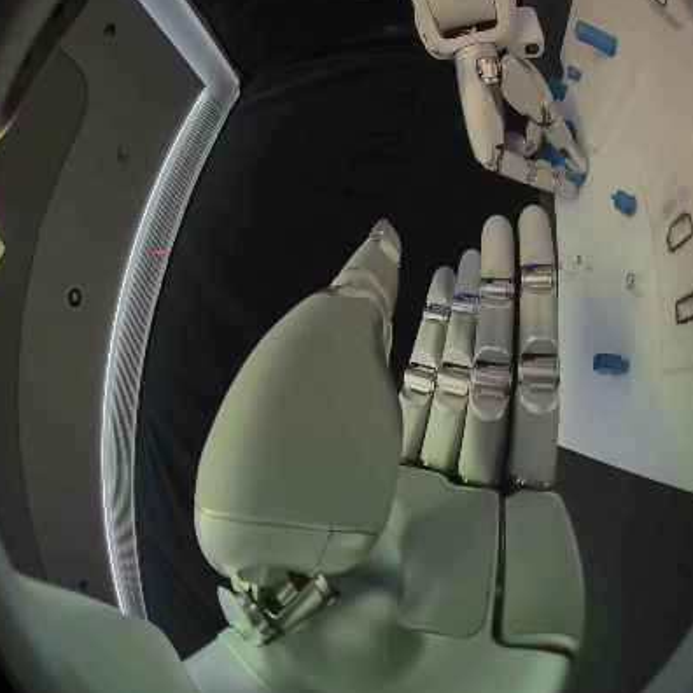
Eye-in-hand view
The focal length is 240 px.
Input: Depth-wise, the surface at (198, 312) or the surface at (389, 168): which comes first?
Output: surface at (389, 168)
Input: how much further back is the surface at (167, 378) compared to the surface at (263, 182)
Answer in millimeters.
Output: 201
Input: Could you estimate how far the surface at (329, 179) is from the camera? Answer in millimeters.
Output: 692
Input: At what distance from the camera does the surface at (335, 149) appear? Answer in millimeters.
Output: 695
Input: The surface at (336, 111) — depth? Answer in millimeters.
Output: 708
